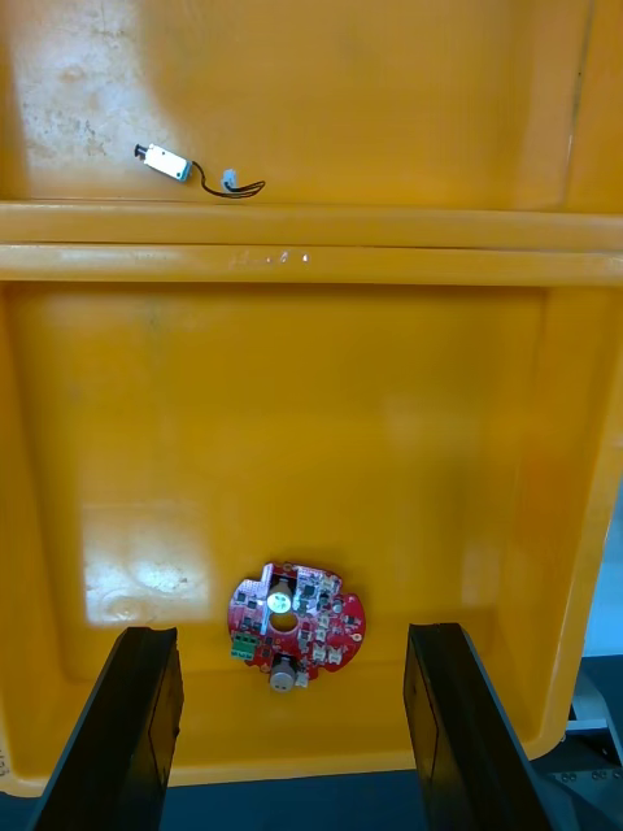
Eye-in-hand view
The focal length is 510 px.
For the red circuit board, the width is 9 cm.
